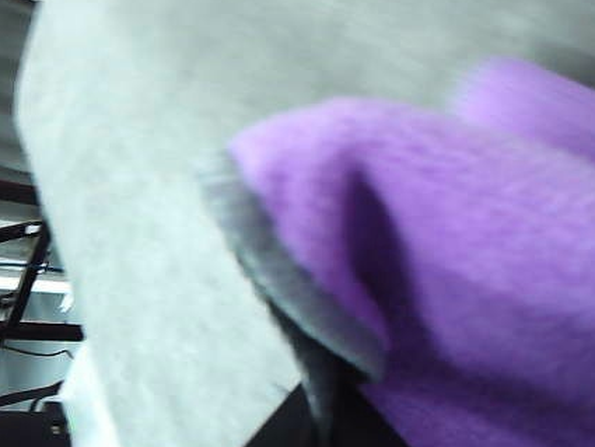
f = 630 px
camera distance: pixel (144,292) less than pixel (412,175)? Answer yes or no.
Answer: No.
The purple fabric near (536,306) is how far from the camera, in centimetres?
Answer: Approximately 10.5cm.
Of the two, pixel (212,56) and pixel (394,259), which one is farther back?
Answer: Pixel (212,56).
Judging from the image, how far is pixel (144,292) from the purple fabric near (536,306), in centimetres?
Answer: Approximately 26.1cm.
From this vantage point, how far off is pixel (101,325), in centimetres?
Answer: Approximately 37.6cm.
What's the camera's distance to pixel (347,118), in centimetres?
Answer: Approximately 10.9cm.
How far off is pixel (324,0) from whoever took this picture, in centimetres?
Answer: Approximately 24.8cm.
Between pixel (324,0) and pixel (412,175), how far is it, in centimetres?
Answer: Approximately 16.1cm.
